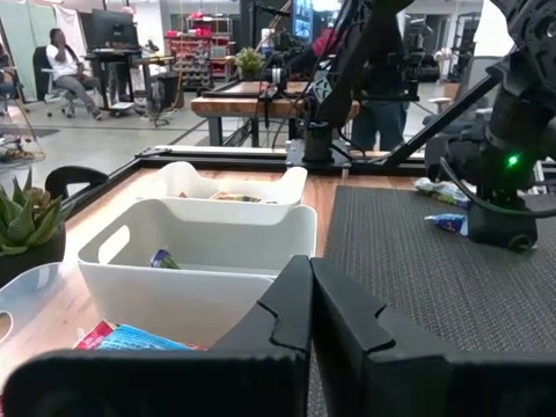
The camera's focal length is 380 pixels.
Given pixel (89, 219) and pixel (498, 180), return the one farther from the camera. pixel (89, 219)
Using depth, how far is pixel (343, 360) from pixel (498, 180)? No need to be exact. roughly 0.40 m
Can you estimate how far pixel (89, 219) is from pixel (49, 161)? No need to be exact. roughly 2.98 m
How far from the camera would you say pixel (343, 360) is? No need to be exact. roughly 0.07 m
